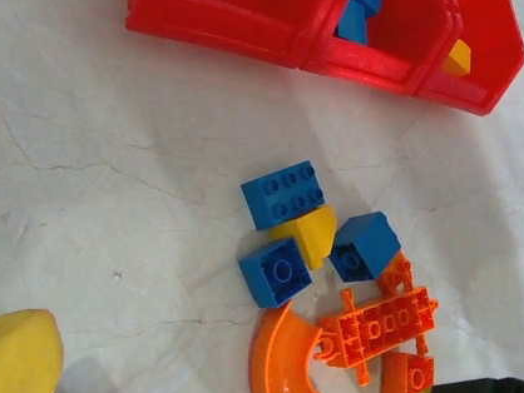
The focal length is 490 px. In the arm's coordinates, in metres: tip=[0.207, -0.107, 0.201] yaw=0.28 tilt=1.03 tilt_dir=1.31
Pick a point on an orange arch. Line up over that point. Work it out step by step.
Orange arch: at (281, 381)
Going straight down, the gripper lands at: (43, 339)
Gap right in the image ~ 0.129 m
Gap up in the image ~ -0.023 m
Image right, in the arm's axes = (cos(yaw), sin(yaw)) = (cos(0.28), sin(0.28)) = (0.961, 0.276)
Image up, in the arm's axes = (-sin(yaw), cos(yaw)) = (-0.276, 0.961)
Move = gap right * image right + gap up * image up = 0.129 * (0.961, 0.276) + (-0.023) * (-0.276, 0.961) = (0.130, 0.014) m
New position = tip + move = (0.207, -0.107) + (0.130, 0.014) = (0.337, -0.093) m
Length of the move = sqrt(0.130**2 + 0.014**2) = 0.131 m
Lined up before the move (within 0.02 m)? 0.131 >= 0.02, so no
